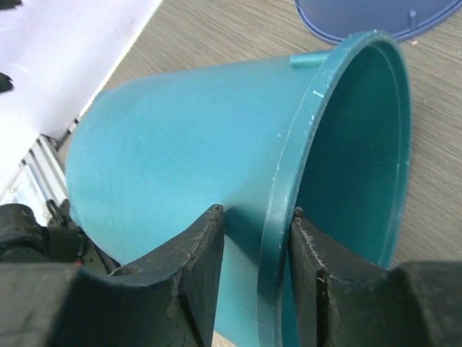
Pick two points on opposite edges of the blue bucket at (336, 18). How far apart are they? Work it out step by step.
True size ≈ 16.9 cm
Edge pixels: (303, 21), (442, 21)
Size in pixels = 442 − 303 = 139 px
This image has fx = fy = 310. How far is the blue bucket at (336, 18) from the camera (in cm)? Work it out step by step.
Distance from the camera = focal length × true size / size in pixels = 310 × 16.9 / 139 = 37.7 cm
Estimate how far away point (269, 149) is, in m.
0.136
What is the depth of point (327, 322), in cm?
6.6
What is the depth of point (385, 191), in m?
0.271
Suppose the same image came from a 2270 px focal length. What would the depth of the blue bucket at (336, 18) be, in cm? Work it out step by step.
Distance from the camera = focal length × true size / size in pixels = 2270 × 16.9 / 139 = 276.0 cm
